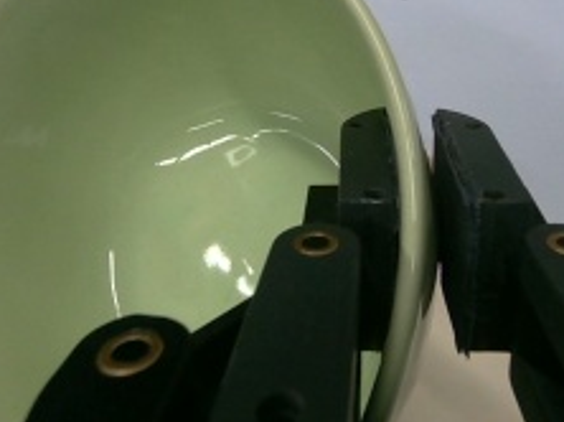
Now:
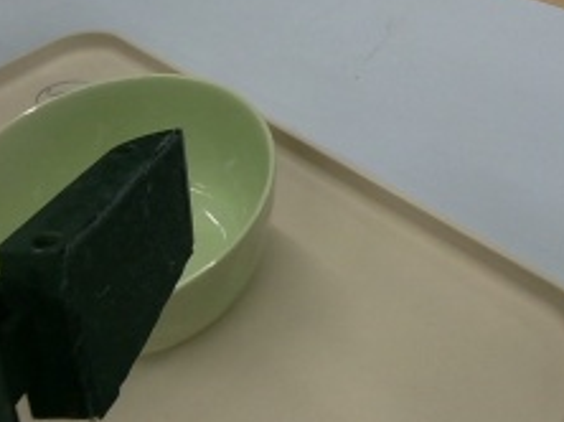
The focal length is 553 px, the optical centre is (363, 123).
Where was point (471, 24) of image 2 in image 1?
out of view
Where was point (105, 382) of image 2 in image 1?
on the gripper
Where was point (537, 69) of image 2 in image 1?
out of view
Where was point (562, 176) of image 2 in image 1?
out of view
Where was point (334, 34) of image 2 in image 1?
out of view
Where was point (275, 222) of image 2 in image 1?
hidden
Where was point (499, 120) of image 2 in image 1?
out of view
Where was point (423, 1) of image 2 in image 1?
out of view
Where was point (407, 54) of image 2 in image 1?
out of view
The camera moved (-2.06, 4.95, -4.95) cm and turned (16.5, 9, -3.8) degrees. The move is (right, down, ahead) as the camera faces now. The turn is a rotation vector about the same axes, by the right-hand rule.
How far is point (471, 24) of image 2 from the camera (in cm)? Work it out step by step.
Match in image 1: out of view, so can't triangulate
Estimated depth ≈ 39.2 cm
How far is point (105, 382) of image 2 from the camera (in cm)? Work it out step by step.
Match in image 1: it moves with the camera, so can't triangulate
Estimated depth ≈ 6.8 cm
